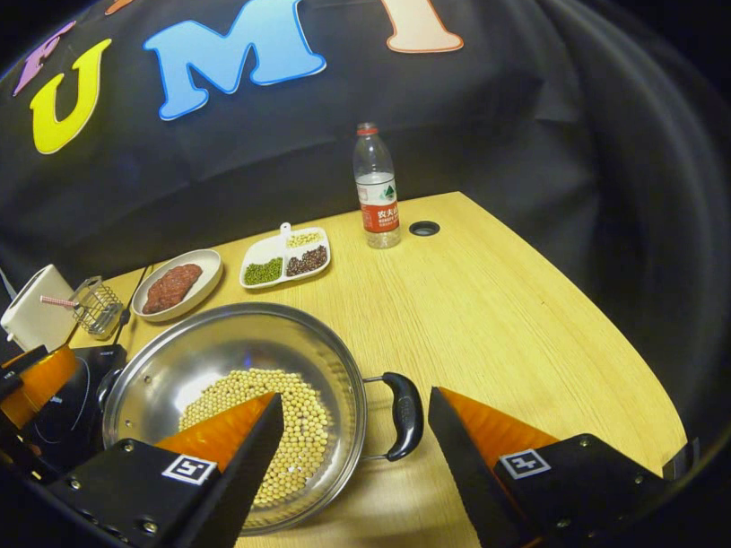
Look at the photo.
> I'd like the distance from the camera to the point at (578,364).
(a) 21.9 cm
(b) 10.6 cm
(a) 21.9 cm
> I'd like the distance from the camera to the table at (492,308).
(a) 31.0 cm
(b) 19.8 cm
(a) 31.0 cm
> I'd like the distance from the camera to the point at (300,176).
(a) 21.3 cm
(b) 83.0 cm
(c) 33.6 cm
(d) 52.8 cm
(d) 52.8 cm
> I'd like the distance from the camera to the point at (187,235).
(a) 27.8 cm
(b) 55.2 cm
(b) 55.2 cm
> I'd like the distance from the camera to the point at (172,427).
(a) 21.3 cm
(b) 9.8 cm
(a) 21.3 cm
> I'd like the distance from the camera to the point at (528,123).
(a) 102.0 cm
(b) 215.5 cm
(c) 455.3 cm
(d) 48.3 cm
(d) 48.3 cm
